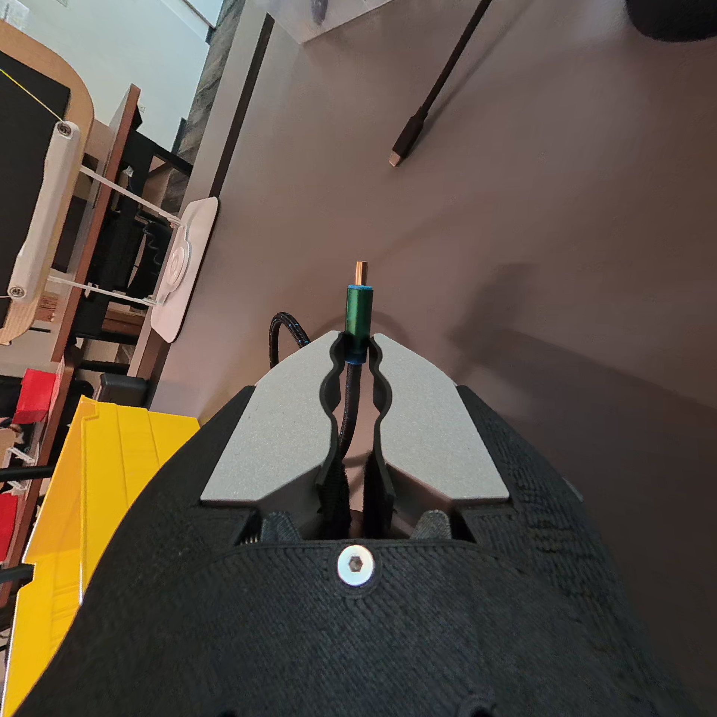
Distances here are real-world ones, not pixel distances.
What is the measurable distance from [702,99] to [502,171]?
7.0 centimetres

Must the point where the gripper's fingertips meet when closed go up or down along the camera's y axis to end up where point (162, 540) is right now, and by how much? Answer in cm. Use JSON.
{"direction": "down", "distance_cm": 4.4}

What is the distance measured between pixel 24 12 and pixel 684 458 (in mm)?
5215

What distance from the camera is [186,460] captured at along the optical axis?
0.236 ft

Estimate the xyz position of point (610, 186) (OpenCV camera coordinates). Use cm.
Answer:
(10.6, -7.2, 12.6)

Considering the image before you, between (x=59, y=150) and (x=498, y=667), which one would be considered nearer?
(x=498, y=667)

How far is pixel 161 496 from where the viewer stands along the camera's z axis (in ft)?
0.209

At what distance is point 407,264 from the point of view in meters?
0.189

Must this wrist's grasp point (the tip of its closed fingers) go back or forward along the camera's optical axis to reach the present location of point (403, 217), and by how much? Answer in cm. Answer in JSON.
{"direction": "forward", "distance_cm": 5.5}

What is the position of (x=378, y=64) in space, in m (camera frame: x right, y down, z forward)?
(0.017, -0.243, 0.248)

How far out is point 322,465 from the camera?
0.230ft

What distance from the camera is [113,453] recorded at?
241 mm

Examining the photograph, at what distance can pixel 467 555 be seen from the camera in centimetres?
5.0

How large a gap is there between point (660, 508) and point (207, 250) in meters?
0.500

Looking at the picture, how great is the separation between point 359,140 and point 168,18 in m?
5.234

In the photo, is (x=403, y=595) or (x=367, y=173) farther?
(x=367, y=173)

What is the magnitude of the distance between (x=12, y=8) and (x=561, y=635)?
519.5 centimetres

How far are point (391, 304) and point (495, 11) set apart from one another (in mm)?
185

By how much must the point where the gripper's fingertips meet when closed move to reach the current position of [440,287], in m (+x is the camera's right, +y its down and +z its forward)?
(0.047, -0.030, 0.027)

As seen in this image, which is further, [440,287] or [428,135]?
[428,135]

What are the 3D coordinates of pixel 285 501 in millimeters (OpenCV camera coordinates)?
(-16, 31, 65)

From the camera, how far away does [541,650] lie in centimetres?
4.1

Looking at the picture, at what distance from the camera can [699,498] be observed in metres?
0.094

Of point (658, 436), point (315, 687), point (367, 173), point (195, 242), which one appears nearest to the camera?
point (315, 687)

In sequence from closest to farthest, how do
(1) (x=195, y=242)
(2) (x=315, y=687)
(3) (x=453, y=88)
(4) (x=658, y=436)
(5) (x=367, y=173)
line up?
1. (2) (x=315, y=687)
2. (4) (x=658, y=436)
3. (3) (x=453, y=88)
4. (5) (x=367, y=173)
5. (1) (x=195, y=242)

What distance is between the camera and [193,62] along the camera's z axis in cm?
362.3

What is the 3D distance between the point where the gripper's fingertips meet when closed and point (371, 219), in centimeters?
11.9
